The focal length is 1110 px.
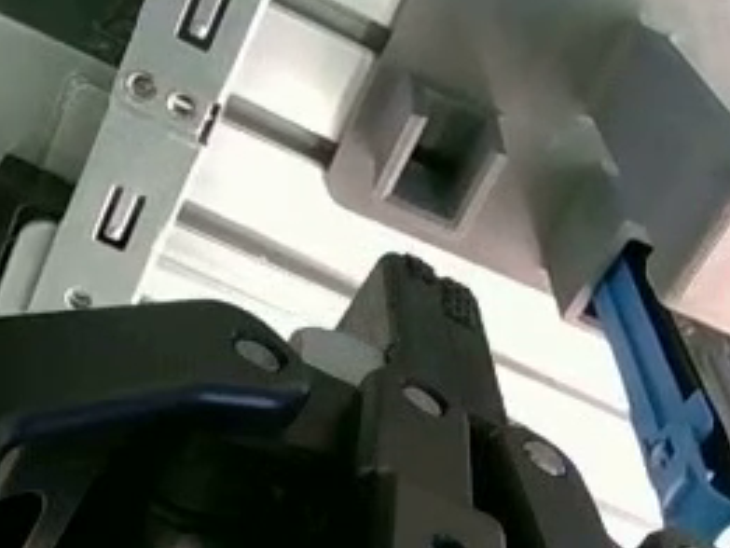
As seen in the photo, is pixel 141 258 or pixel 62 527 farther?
pixel 141 258

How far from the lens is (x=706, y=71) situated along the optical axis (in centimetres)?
34.6

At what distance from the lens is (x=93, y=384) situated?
0.097m

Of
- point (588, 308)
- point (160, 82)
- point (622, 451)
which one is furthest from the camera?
point (622, 451)

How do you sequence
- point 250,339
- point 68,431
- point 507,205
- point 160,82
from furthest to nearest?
point 507,205
point 160,82
point 250,339
point 68,431

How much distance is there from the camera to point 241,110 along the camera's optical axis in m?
0.359

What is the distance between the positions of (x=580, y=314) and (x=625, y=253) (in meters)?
0.022

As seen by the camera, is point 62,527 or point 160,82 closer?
point 62,527

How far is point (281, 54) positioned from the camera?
351 millimetres

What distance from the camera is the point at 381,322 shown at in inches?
5.73

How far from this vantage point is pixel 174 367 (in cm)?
10.5

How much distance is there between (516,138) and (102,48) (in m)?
0.187

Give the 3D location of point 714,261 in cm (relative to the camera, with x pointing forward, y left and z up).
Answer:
(21.9, -6.8, 0.2)

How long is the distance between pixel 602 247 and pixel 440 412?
0.721 feet

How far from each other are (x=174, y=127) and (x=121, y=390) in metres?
0.087

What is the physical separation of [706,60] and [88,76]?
21.6 centimetres

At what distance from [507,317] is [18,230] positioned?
0.748ft

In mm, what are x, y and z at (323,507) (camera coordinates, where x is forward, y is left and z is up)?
(111, 4, -24)

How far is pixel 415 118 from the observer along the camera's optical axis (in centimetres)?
31.3

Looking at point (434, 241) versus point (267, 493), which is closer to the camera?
point (267, 493)

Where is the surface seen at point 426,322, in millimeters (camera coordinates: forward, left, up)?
(145, -8, -7)

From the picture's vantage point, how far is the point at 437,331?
0.474 feet

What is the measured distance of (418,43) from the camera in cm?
34.4
